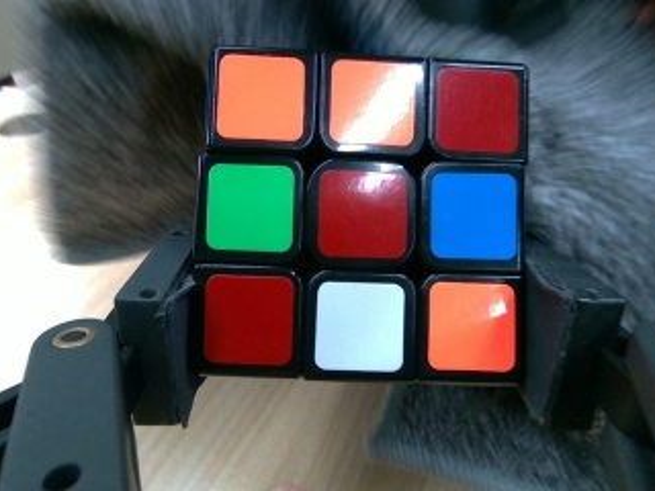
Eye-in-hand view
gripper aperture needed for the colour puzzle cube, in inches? ~2.5 in
